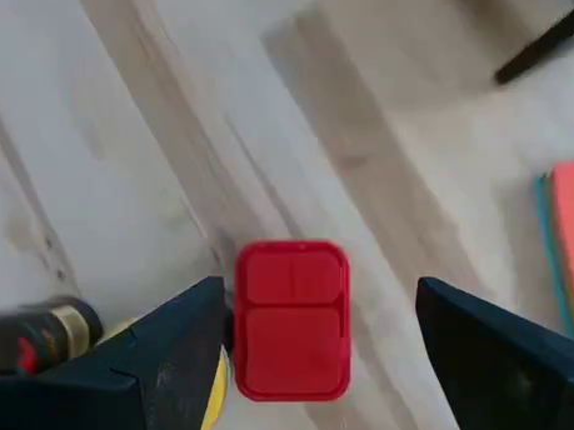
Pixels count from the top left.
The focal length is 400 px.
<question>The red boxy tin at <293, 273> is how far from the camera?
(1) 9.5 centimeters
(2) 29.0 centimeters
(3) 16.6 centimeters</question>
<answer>3</answer>
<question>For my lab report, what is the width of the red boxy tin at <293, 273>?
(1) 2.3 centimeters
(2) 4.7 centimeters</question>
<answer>2</answer>
